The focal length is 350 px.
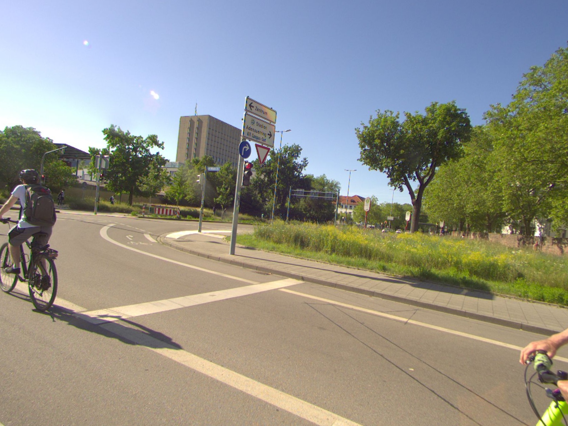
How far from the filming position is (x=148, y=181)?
4493 centimetres

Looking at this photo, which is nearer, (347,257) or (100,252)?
(100,252)

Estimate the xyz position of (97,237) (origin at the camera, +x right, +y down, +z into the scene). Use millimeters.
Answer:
(-7161, 899, 13200)

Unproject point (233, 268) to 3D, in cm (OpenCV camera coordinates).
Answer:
(-148, 155, 1012)

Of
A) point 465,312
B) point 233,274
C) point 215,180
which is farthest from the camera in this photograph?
point 215,180

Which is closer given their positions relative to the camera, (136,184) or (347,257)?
(347,257)

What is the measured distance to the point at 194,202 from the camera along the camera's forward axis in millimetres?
74683

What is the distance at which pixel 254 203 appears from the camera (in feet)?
258

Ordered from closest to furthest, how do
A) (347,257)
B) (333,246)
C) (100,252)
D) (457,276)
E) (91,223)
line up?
(100,252) → (457,276) → (347,257) → (333,246) → (91,223)

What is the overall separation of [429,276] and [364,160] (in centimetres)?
1694

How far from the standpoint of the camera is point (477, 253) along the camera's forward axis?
13.3 meters

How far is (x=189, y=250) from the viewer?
40.2 feet

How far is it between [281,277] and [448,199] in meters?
50.6

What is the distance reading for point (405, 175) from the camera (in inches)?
1033

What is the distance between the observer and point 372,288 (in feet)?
29.9

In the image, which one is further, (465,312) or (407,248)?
(407,248)

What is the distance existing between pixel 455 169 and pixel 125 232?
44.1 metres

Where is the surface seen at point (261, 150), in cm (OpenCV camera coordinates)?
(-83, -213, 1252)

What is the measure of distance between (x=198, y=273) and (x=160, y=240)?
6.94m

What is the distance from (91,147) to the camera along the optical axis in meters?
50.6

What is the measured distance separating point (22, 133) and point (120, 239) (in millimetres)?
35589

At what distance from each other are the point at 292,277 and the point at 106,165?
22890 millimetres

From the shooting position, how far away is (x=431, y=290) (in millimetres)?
9685
